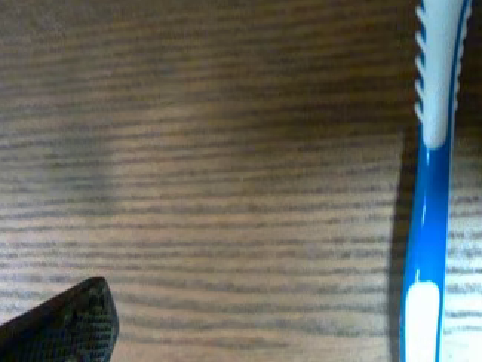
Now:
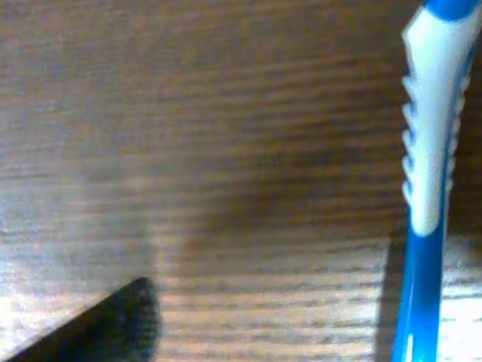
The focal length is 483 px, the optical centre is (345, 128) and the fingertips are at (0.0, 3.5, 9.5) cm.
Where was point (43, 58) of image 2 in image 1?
out of view
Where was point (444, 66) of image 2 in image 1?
out of view
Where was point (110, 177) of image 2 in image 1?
[151, 106]
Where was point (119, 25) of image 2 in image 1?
out of view
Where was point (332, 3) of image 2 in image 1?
out of view
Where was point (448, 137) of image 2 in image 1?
[454, 61]
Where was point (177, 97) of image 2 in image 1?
[212, 32]
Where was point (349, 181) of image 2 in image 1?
[366, 107]
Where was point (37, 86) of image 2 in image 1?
[87, 25]
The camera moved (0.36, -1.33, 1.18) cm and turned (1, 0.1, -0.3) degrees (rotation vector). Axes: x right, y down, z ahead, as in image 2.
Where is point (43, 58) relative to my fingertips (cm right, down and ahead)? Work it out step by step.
In image 1: out of view, so can't triangulate
Estimated depth ≈ 9.1 cm
Right of the camera = (x - centre x) * depth / focal length = (43 - 345) * 9.1 / 483 = -5.7 cm
Down from the camera = (y - centre y) * depth / focal length = (58 - 128) * 9.1 / 483 = -1.3 cm
Offset = (right, down, depth) - fingertips = (-5.7, -1.3, 9.1) - (0.0, 3.5, 9.5) = (-5.7, -4.8, -0.4) cm
Is that point where the fingertips would close? no
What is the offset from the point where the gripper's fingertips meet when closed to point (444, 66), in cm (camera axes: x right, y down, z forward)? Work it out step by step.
In image 1: out of view, so can't triangulate
Estimated depth ≈ 8.2 cm
Right of the camera = (x - centre x) * depth / focal length = (444 - 345) * 8.2 / 483 = 1.7 cm
Down from the camera = (y - centre y) * depth / focal length = (66 - 128) * 8.2 / 483 = -1.1 cm
Offset = (right, down, depth) - fingertips = (1.7, -1.1, 8.2) - (0.0, 3.5, 9.5) = (1.7, -4.6, -1.3) cm
Is that point where the fingertips would close? no
